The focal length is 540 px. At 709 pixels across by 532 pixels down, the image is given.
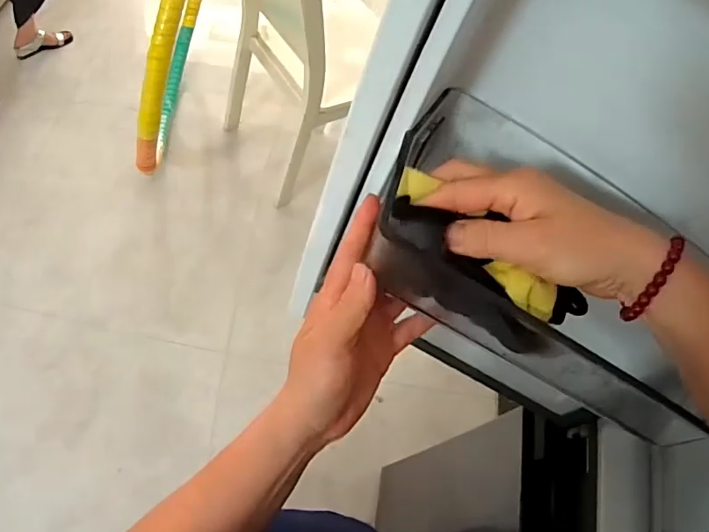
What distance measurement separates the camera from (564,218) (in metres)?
0.276

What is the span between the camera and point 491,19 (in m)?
0.308

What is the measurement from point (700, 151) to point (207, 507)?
0.412 meters

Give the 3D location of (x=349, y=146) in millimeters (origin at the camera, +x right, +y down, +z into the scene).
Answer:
(-4, -81, 364)

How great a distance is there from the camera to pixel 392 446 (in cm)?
150.2

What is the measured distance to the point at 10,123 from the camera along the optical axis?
1.644 metres

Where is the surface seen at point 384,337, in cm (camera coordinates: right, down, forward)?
(2.1, 5.0, 38.1)

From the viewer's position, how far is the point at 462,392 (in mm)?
1471

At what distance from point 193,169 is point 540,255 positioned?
1827mm

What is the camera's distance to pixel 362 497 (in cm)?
133.6

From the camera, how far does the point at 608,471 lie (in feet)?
2.083

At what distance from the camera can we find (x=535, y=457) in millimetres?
690

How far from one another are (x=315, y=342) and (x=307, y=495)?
107.5cm

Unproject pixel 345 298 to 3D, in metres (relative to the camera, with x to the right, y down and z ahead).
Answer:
(-0.006, 0.020, 0.341)

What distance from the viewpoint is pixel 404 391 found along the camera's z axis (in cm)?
148.1
